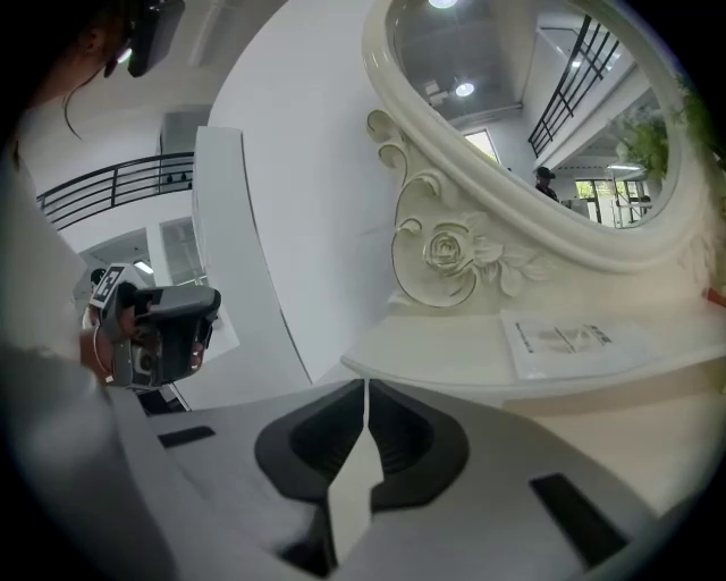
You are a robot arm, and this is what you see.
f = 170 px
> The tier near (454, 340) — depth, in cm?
Estimated at 17.5 centimeters.
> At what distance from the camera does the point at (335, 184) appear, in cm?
Roughly 37.3 centimeters.
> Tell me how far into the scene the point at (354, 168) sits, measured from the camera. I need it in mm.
Roughly 327 millimeters from the viewpoint.
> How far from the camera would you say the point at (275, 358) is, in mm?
787 millimeters from the camera.
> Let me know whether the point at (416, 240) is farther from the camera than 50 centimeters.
No
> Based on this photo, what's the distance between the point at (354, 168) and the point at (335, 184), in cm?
Somewhere around 6.8 centimeters.
